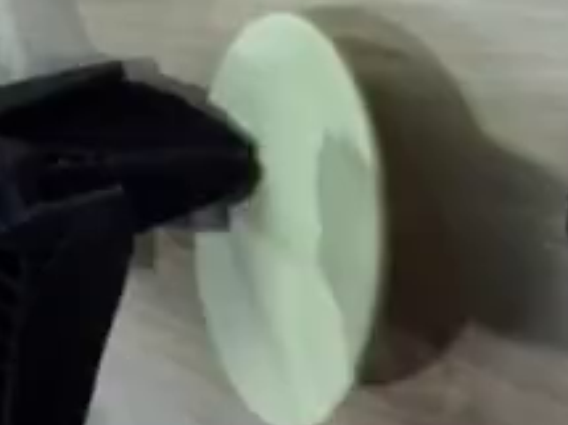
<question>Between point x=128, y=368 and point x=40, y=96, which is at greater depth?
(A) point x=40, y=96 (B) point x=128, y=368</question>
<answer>B</answer>
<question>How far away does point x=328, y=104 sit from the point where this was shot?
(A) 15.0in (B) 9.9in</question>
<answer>B</answer>
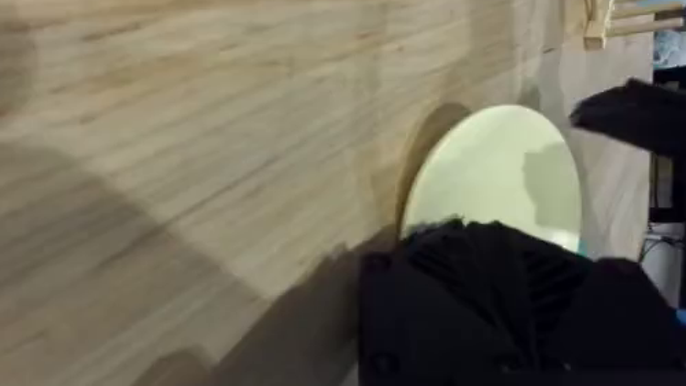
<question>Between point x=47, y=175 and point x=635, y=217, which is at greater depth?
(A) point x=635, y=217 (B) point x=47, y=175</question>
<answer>A</answer>
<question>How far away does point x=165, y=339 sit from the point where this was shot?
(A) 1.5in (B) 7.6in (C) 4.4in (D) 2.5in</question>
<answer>C</answer>
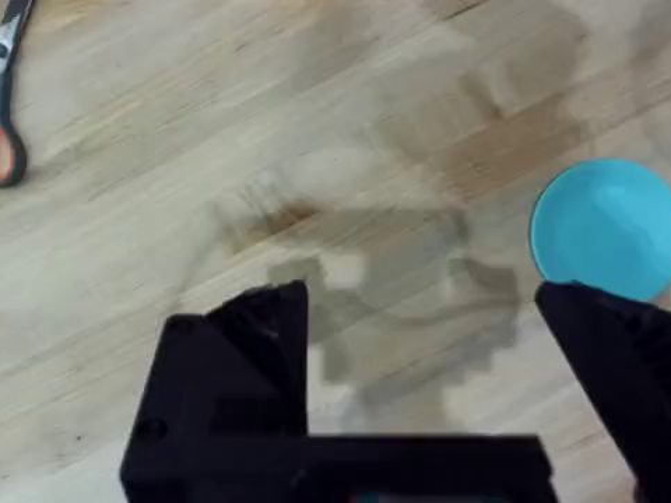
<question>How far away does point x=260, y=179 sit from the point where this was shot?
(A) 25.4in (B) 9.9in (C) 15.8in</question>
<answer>C</answer>
